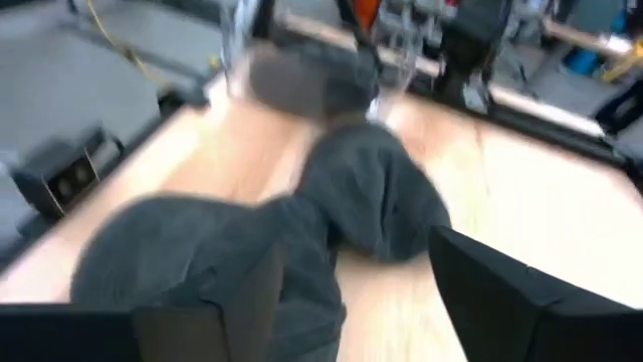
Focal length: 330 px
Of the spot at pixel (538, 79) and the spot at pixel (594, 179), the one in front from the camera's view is the spot at pixel (594, 179).
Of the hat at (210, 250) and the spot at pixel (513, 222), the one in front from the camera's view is the hat at (210, 250).
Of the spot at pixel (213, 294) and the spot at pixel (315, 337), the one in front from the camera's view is the spot at pixel (213, 294).
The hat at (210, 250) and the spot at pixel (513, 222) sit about 37 cm from each other.
